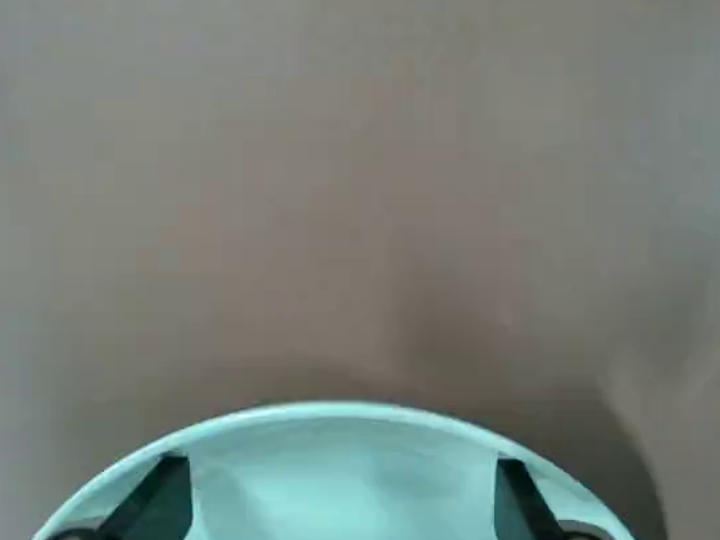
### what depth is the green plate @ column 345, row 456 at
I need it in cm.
14.8 cm

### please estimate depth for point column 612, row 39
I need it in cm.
13.3 cm

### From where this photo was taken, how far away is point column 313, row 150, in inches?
5.4 in

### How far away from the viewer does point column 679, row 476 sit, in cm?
15.7 cm

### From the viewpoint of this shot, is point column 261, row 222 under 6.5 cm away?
nope

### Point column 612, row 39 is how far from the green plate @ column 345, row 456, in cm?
13.3 cm

